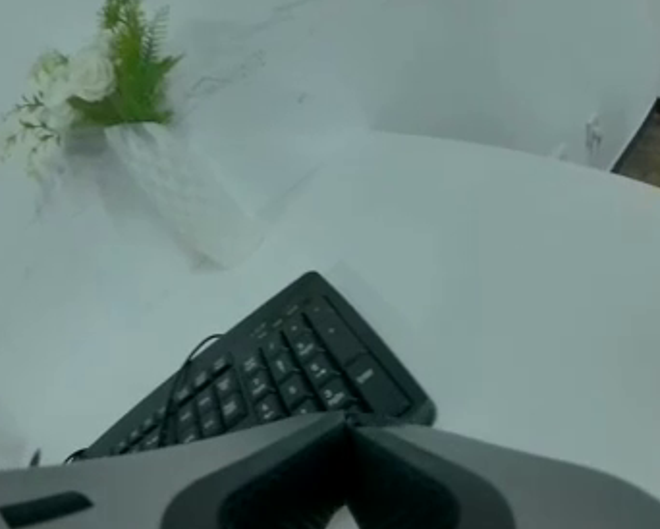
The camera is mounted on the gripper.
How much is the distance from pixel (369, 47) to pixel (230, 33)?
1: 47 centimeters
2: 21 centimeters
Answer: 2
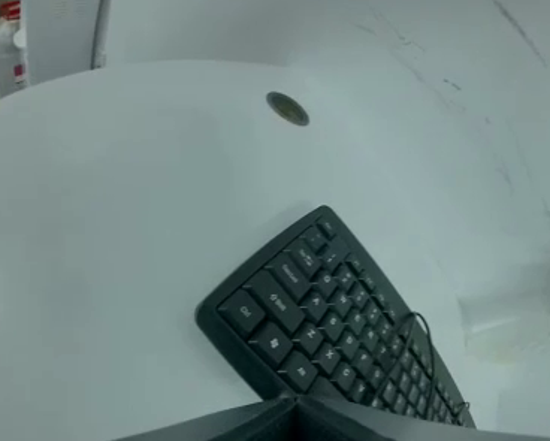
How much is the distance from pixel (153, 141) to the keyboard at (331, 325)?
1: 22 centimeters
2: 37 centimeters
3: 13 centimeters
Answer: 1
